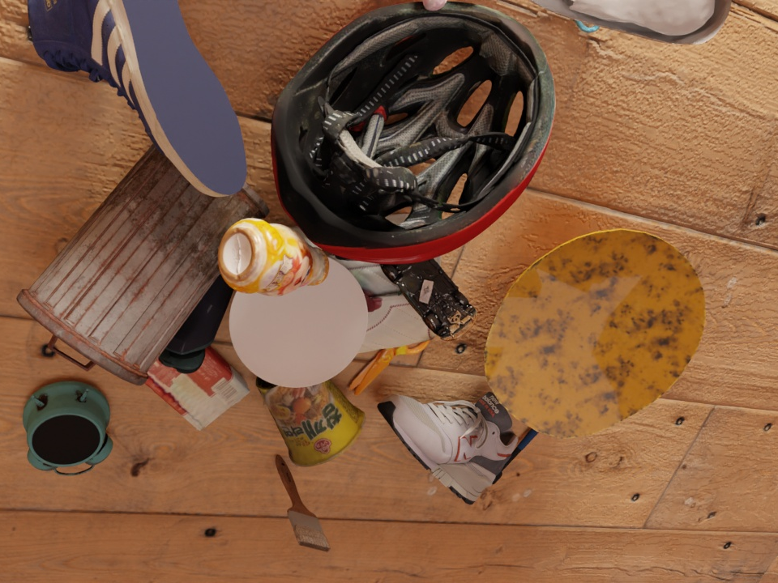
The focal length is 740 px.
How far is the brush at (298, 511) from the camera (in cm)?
87.0
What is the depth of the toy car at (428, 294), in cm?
73.1
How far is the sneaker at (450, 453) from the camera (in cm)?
94.0
